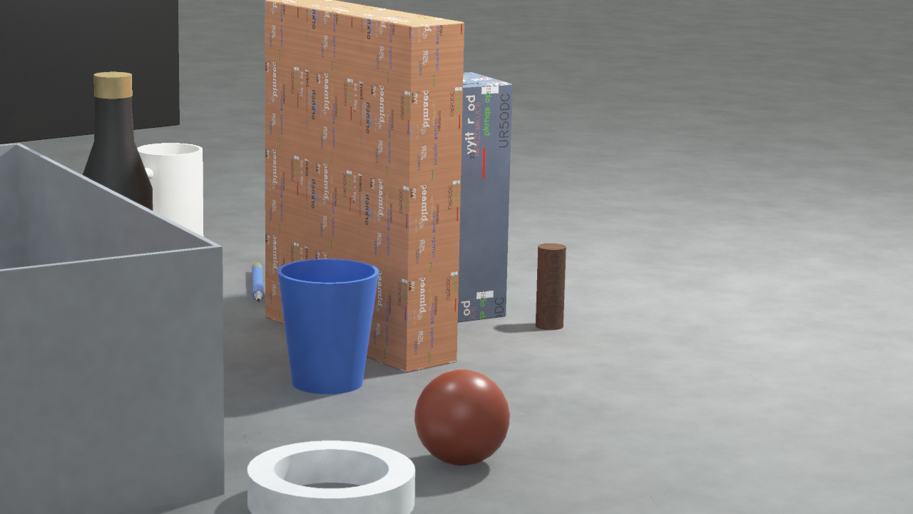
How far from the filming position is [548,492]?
132.3 centimetres

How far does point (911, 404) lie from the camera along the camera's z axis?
60.21 inches

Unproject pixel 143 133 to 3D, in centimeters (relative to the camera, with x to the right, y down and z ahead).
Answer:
(-41.5, -16.3, 259.4)

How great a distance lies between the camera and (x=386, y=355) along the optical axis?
1.599m

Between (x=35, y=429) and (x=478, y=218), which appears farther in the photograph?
(x=478, y=218)

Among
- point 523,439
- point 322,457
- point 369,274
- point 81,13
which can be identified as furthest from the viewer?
point 81,13

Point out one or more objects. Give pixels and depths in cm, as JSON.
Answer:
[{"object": "ball", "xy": [462, 417], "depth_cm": 133.6}]

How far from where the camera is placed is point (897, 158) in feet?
8.333

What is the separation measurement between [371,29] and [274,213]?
0.725ft

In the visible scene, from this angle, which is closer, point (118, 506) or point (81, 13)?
point (118, 506)

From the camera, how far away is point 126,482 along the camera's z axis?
4.158 feet

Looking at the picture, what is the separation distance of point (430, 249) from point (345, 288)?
10.4 centimetres

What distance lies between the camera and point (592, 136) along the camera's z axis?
264.5 centimetres

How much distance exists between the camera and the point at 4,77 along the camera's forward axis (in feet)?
6.645

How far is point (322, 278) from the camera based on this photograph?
1564 millimetres

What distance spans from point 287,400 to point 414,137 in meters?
0.228

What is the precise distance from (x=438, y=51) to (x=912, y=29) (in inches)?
99.93

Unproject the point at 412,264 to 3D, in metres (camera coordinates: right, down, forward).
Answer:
(-0.035, 0.006, 1.562)
